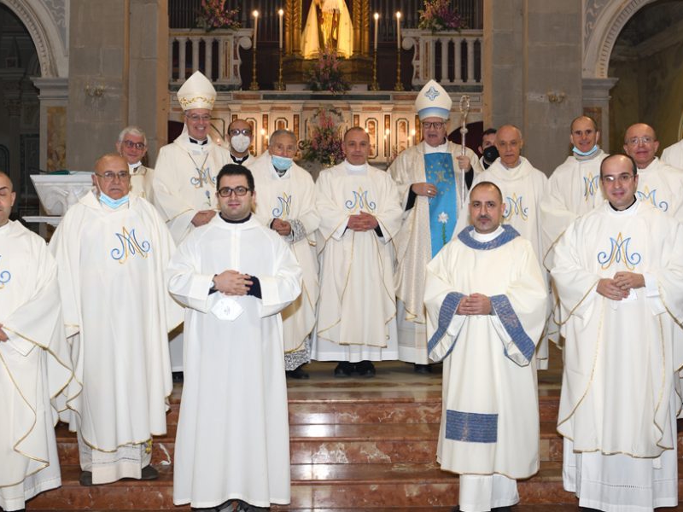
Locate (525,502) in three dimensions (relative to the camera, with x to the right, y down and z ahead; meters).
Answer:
(1.19, 1.59, 5.67)

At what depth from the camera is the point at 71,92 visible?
10802 millimetres

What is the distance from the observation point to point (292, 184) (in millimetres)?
7325

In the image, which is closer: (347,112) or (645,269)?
(645,269)

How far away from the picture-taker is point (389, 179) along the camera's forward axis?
7.55m

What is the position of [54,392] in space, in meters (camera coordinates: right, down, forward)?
(-1.80, 0.85, 5.47)

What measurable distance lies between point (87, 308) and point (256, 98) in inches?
370

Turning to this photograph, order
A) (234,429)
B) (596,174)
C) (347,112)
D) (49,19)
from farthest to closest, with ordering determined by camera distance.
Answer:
(347,112) > (49,19) > (596,174) > (234,429)

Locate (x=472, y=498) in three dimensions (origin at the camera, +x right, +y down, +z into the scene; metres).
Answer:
(0.77, 1.42, 5.14)

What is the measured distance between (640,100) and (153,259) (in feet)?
48.9

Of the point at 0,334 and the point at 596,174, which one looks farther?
the point at 596,174

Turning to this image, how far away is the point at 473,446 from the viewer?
5.07m

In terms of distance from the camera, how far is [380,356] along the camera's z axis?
24.6 ft

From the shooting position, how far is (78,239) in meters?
5.59

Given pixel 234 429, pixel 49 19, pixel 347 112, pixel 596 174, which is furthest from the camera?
pixel 347 112

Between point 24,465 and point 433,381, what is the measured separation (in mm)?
3293

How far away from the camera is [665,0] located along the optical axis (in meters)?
12.6

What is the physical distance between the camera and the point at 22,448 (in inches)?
200

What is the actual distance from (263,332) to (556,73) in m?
7.24

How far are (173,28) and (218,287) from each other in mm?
12086

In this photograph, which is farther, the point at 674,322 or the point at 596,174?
the point at 596,174

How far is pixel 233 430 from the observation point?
4988 millimetres

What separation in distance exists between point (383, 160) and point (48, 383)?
936 centimetres
